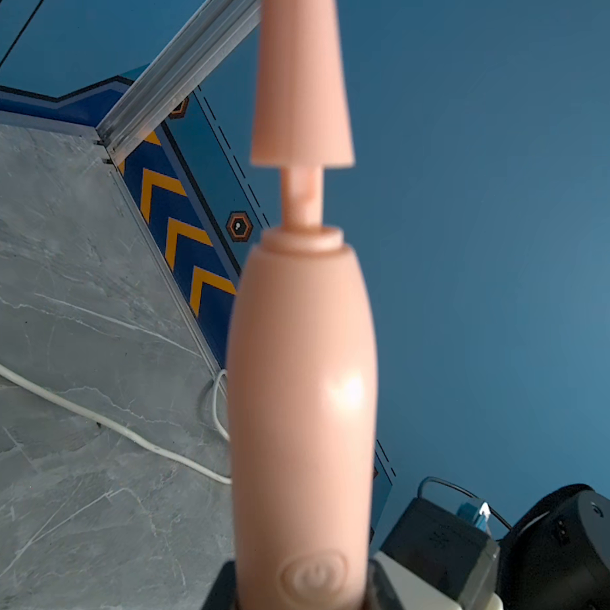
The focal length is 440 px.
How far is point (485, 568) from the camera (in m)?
0.142
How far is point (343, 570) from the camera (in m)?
0.067
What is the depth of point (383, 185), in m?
0.566
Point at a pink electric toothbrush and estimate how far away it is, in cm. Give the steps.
Position in the image: (315, 511)
Endpoints: (229, 339), (374, 339)
Apparent span = 374 - 229 = 145 px
Physical span ≈ 2.0 cm
Depth = focal length · physical span / apparent span = 440 · 2.0 / 145 = 6.1 cm
